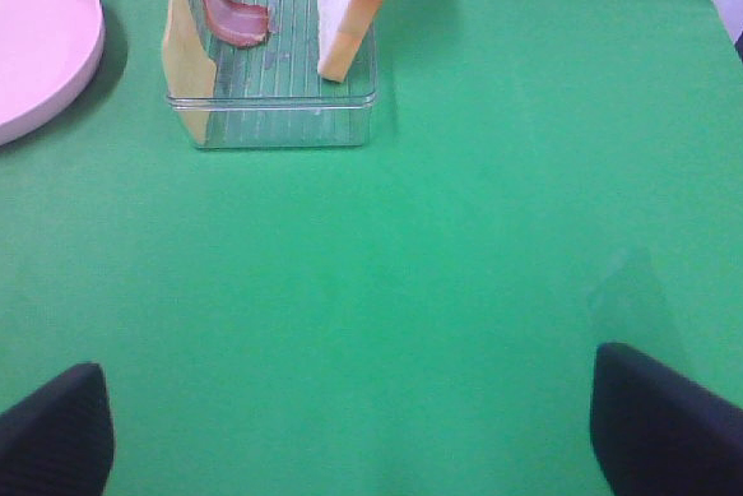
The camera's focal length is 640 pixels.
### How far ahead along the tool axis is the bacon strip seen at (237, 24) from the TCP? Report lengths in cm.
About 42.5 cm.

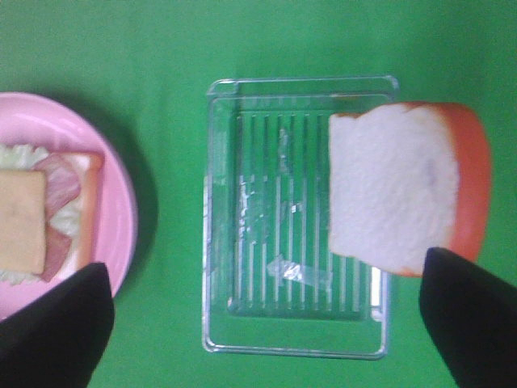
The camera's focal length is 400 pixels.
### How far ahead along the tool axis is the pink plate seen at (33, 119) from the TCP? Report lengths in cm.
About 24.8 cm.

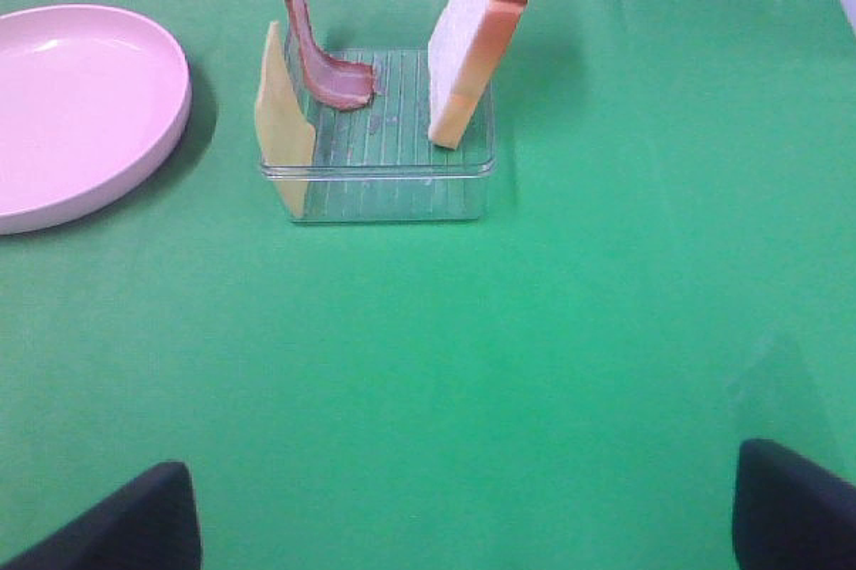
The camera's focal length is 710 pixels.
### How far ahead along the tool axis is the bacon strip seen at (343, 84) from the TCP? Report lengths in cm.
About 42.7 cm.

